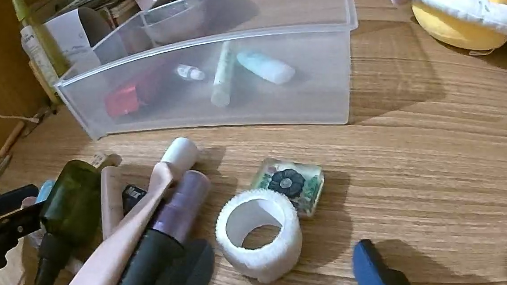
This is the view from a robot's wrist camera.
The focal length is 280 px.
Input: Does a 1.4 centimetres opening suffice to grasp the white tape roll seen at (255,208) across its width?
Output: no
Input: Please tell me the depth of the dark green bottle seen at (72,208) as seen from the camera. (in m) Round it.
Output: 0.14 metres
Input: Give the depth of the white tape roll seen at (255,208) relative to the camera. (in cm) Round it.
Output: 13 centimetres
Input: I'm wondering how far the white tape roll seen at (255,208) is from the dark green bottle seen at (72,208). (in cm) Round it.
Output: 13 centimetres
